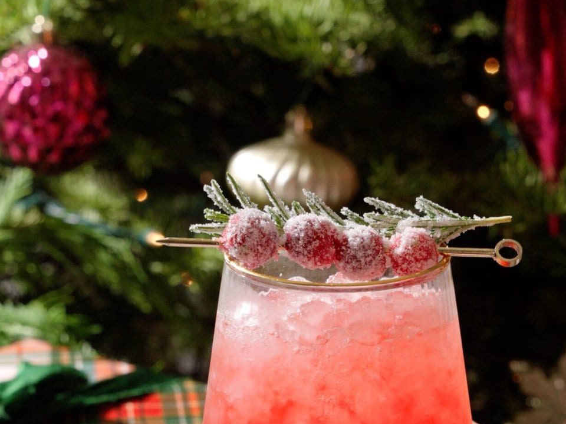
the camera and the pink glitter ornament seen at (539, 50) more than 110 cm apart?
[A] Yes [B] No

B

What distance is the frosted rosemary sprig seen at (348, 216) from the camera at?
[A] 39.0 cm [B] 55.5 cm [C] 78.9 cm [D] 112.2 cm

B

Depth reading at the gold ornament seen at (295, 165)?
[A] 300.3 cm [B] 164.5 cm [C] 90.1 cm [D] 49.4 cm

C

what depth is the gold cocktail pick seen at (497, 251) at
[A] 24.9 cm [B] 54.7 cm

B

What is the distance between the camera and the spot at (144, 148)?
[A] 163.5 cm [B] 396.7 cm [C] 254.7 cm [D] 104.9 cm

D

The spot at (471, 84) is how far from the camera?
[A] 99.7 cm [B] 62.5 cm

A

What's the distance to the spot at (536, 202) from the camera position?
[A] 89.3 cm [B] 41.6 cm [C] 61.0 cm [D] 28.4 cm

A

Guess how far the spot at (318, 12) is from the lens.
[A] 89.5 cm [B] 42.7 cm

A

